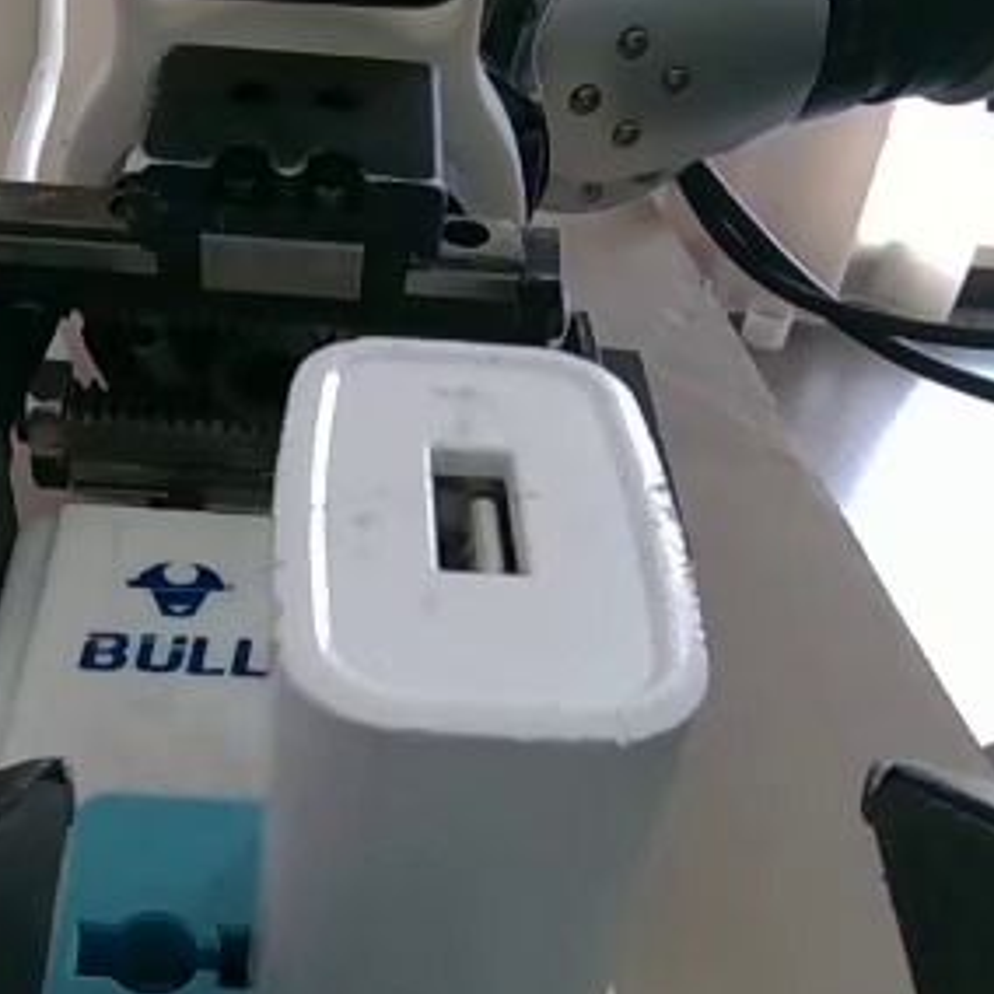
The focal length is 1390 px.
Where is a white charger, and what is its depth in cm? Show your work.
Position in the image: (488, 614)
Opposite edges: (274, 761), (669, 777)
Size in pixels = √((669 − 274)² + (777 − 761)²) = 395 px
Physical size ≈ 2.2 cm
Distance from the camera = focal length × physical size ÷ size in pixels = 1390 × 2.2 ÷ 395 = 7.7 cm
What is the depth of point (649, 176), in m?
0.270
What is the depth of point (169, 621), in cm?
14.5
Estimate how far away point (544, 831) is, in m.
0.077
